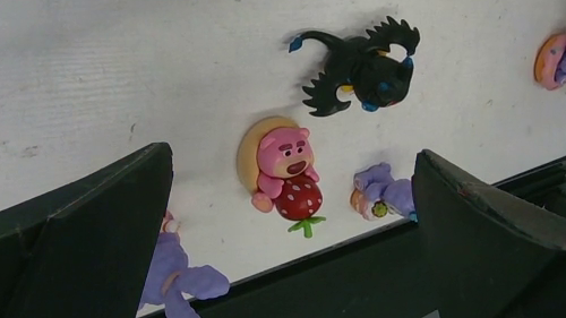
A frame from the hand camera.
If a divider is placed between the black winged toy at [357, 67] and the purple bunny toy at [170, 276], on which side of it in the image does the black winged toy at [357, 67] end up, left or right?
A. left B. right
Answer: B
Sweeping a ruler's edge bottom-to-top across the picture, which object does it meet first, the purple bunny toy at [170, 276] or the black winged toy at [357, 67]?
A. the purple bunny toy B. the black winged toy
Answer: A
Pushing the black winged toy at [357, 67] in a straight line until it touches the purple bunny toy at [170, 276]: which way does the black winged toy at [357, 67] travel in the camera's view, right or left?
A. right B. left
Answer: B
